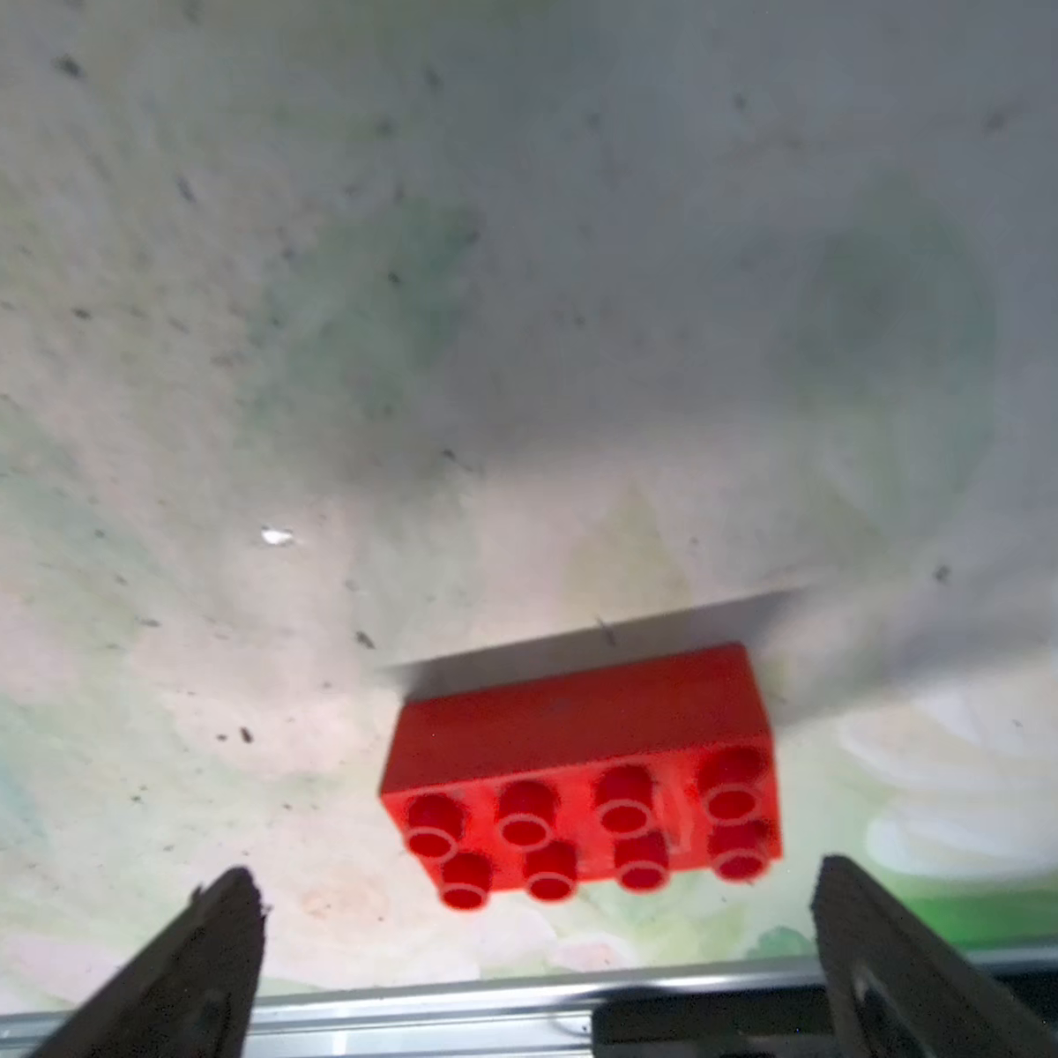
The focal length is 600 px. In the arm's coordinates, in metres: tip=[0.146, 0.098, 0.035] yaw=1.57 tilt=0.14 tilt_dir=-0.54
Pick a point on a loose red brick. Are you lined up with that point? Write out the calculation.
Loose red brick: at (584, 779)
Spot straight below the gripper: (529, 857)
Gap right in the picture: about 0.009 m
Gap up in the picture: about 0.015 m
Picture right, in the arm's axes = (cos(yaw), sin(yaw)) = (cos(1.57), sin(1.57)) = (0.001, 1.000)
Picture up, in the arm's axes = (-sin(yaw), cos(yaw)) = (-1.000, 0.001)
Move = gap right * picture right + gap up * picture up = 0.009 * (0.001, 1.000) + 0.015 * (-1.000, 0.001) = (-0.015, 0.009) m
Goal = tip + move = (0.146, 0.098) + (-0.015, 0.009) = (0.131, 0.107) m
Distance to move = sqrt((-0.015)^2 + 0.009^2) = 0.017 m
Lined up (within 0.02 m)? 0.017 < 0.02, so yes
